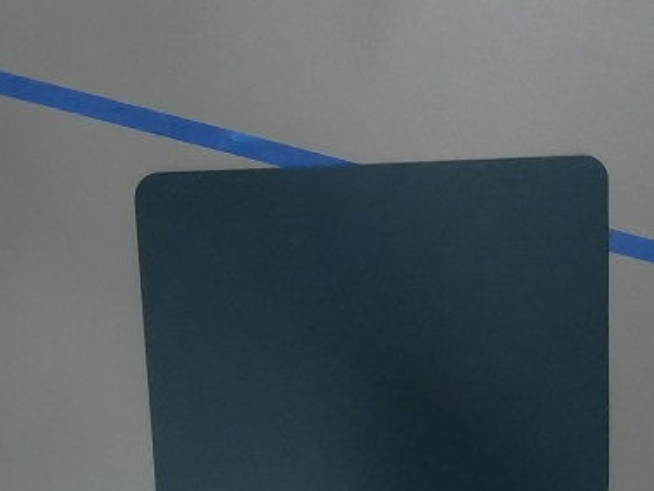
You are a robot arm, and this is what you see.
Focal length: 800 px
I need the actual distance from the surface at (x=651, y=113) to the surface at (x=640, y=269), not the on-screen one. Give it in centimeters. That's roughly 7.0 centimeters.
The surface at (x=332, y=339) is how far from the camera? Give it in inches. The depth is 14.4 inches.
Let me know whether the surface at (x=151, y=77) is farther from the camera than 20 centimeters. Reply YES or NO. YES
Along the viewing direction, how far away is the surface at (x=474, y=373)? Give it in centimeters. Estimated at 36.8 centimeters.
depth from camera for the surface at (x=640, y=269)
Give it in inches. Estimated at 14.2 inches.
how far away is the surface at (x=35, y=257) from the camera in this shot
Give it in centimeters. Looks like 36.0 centimeters.
